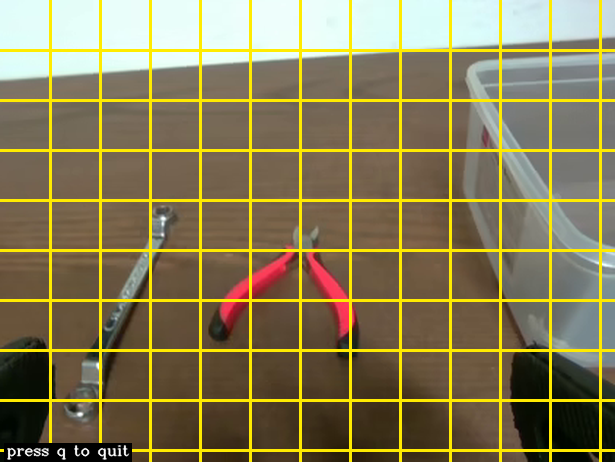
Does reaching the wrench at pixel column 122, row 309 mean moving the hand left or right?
left
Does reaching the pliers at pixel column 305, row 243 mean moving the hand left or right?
right
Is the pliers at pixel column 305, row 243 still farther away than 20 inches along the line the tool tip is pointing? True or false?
false
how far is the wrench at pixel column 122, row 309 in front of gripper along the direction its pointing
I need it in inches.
6.6
